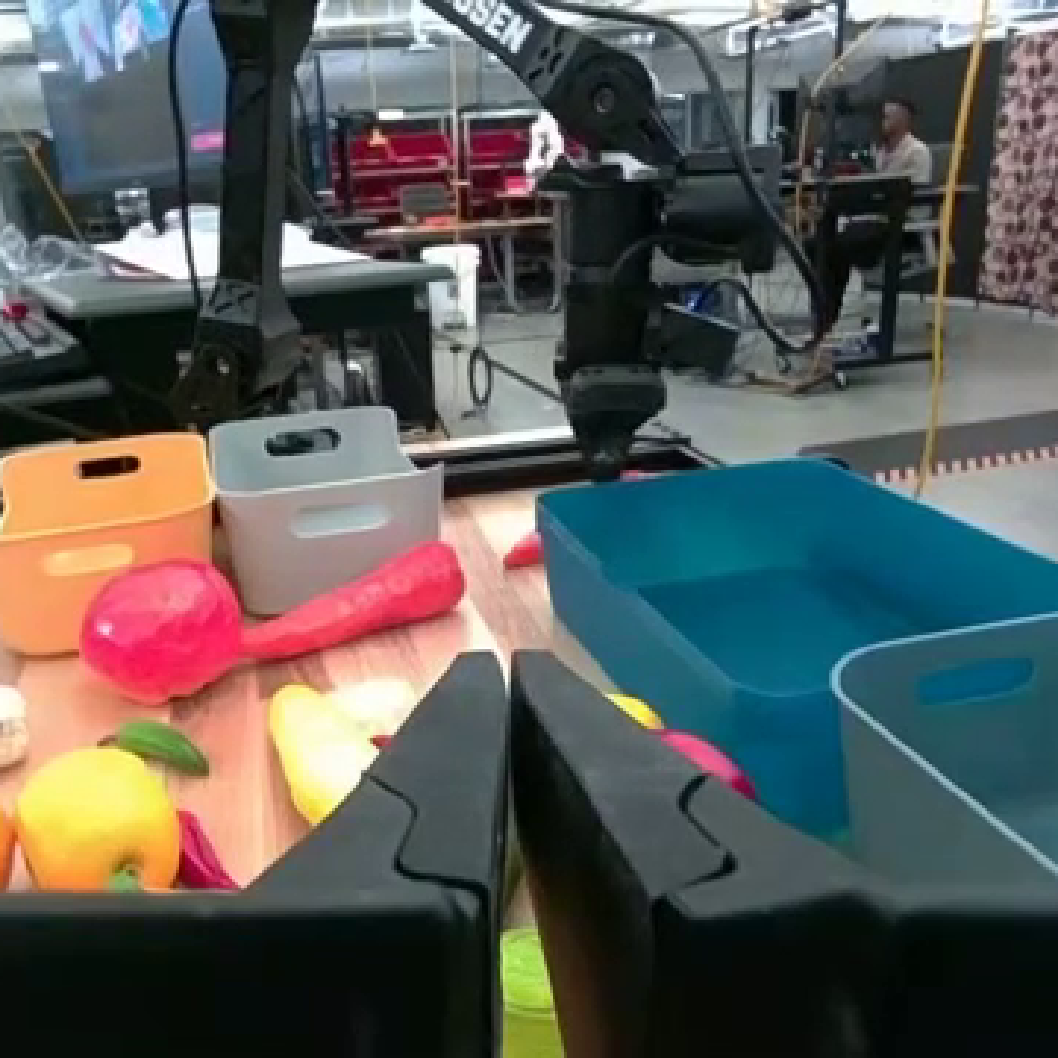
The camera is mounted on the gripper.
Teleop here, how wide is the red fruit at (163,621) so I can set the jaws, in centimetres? Roughly 8.0 centimetres.
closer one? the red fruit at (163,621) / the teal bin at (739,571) The red fruit.
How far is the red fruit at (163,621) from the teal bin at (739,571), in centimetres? Roughly 35.1 centimetres.
